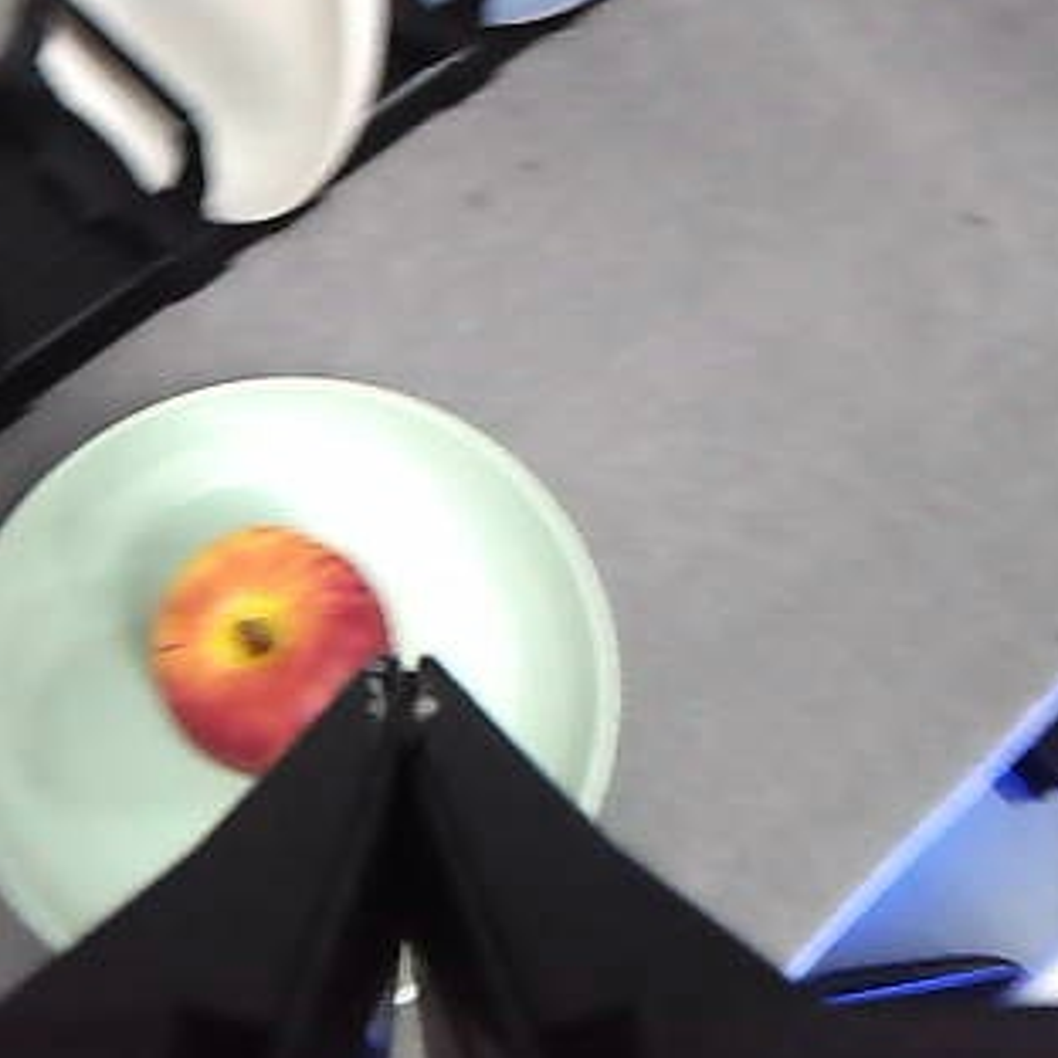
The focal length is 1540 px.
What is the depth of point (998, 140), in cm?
59.2
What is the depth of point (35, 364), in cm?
53.1
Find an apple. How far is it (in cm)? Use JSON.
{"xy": [266, 625], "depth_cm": 43.2}
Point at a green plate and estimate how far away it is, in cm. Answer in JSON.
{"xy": [79, 785], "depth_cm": 47.4}
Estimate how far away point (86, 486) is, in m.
0.504
